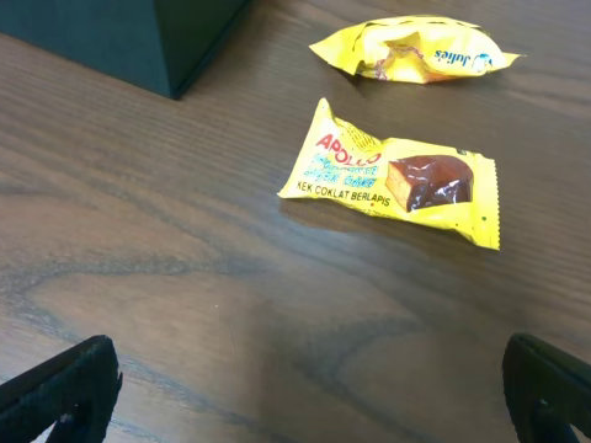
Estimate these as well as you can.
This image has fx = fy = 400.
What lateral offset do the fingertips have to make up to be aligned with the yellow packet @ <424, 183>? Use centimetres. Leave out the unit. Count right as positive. +5.8
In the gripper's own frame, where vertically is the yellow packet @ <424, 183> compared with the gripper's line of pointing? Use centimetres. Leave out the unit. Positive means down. -0.6
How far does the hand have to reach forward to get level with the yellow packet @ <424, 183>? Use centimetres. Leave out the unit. 11.3
